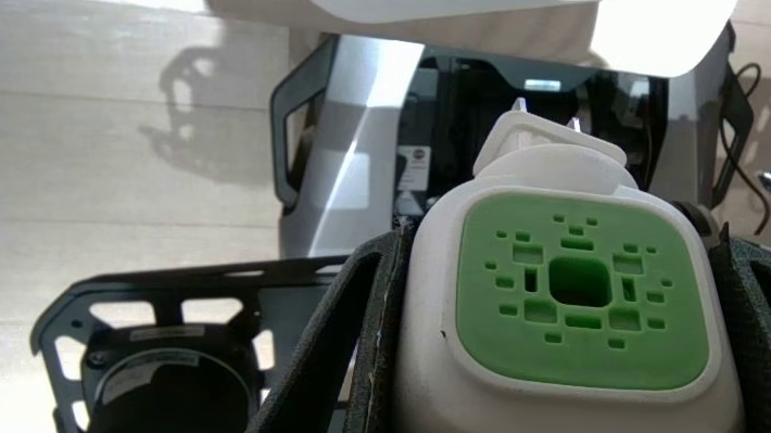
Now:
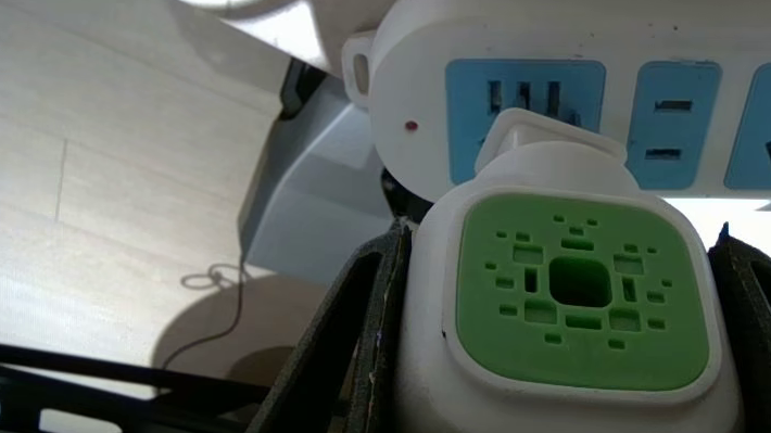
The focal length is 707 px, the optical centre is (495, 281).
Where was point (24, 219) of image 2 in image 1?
hidden
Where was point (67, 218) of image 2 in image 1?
hidden
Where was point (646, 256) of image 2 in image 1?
on the gripper
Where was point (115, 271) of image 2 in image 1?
hidden
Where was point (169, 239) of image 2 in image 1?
hidden
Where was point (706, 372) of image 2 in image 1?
on the gripper
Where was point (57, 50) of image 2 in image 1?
[83, 246]
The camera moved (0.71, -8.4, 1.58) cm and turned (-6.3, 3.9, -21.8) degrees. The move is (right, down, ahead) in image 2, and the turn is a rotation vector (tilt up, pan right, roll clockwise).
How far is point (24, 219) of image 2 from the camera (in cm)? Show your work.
Match in image 1: hidden, so can't triangulate
Depth by eye ~ 125.3 cm
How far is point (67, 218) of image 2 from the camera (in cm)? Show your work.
Match in image 1: hidden, so can't triangulate
Depth by eye ~ 124.9 cm
